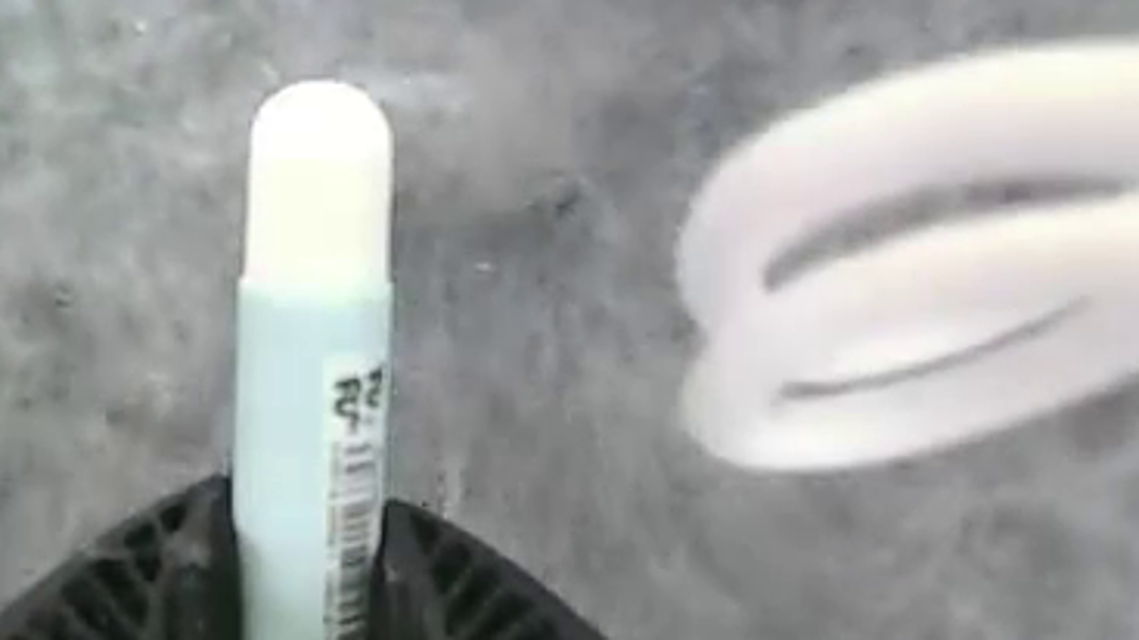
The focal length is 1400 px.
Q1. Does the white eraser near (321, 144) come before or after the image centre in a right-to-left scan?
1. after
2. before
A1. 1.

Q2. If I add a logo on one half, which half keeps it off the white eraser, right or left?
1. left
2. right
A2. 2.

